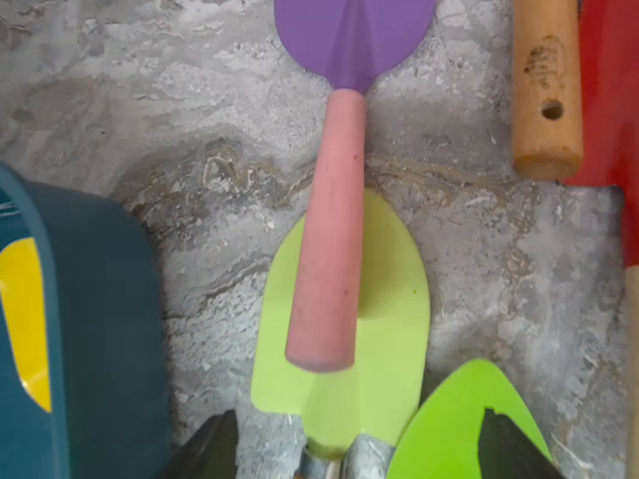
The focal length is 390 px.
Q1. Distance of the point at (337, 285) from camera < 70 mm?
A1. No

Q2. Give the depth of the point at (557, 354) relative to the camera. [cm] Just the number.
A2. 14.7

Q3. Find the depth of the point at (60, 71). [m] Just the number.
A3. 0.221

